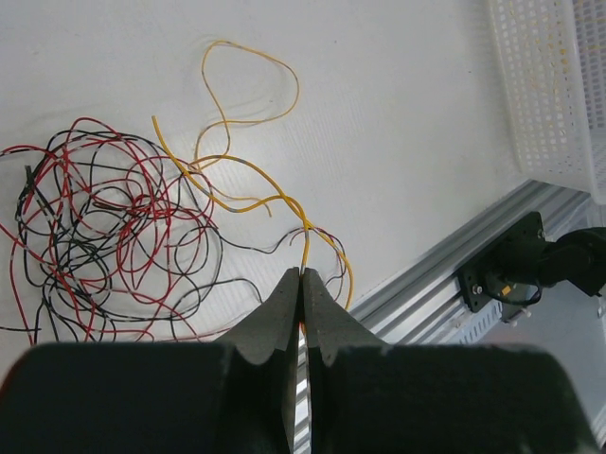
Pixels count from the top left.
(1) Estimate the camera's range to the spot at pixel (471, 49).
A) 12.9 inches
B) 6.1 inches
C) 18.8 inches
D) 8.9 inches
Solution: C) 18.8 inches
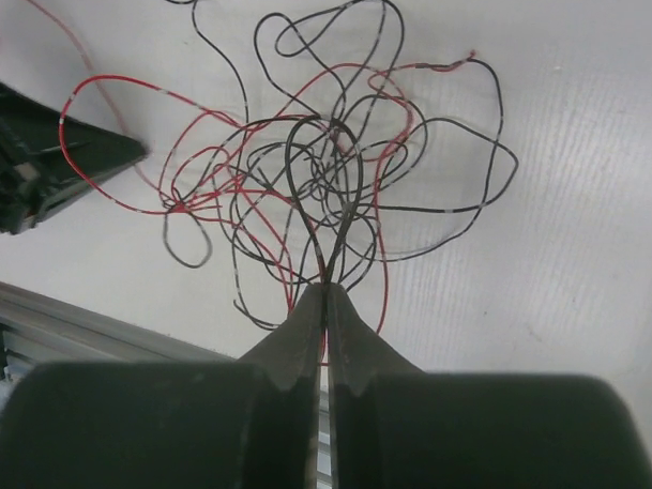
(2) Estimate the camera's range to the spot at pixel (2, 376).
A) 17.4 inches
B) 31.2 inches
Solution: A) 17.4 inches
